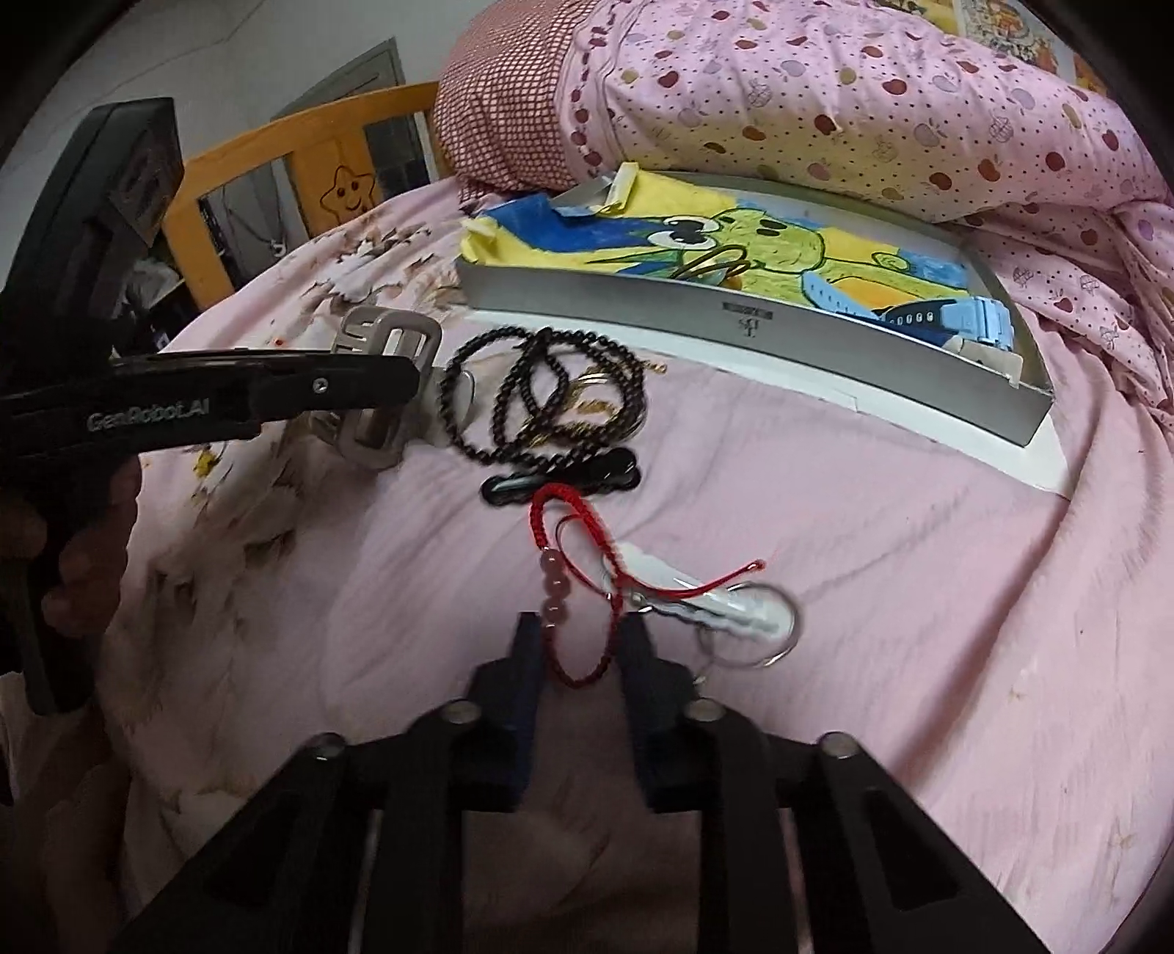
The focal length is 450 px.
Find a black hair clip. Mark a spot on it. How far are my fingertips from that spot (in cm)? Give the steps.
Where the fingertips would meet: pixel (582, 635), depth ≈ 12.9 cm
Black hair clip: pixel (609, 472), depth ≈ 15.5 cm
Forward = object depth - fingertip depth = 15.5 - 12.9 = 2.6 cm
Right of the fingertips ≈ 0.9 cm
Down from the fingertips ≈ -5.0 cm
Total distance = sqrt(forward^2 + right^2 + down^2) = sqrt(2.6^2 + 0.9^2 + (-5.0)^2) = 5.7 cm
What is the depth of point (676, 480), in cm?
15.2
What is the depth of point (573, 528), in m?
0.15
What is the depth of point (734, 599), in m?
0.12
